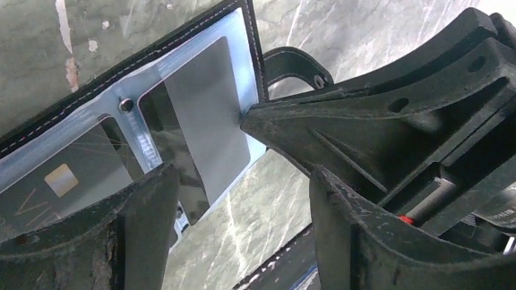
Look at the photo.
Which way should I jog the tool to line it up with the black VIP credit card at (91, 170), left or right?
left
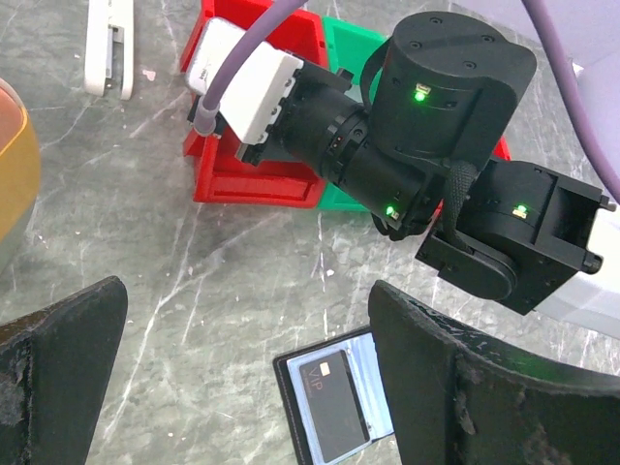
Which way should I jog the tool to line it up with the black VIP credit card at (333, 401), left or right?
right
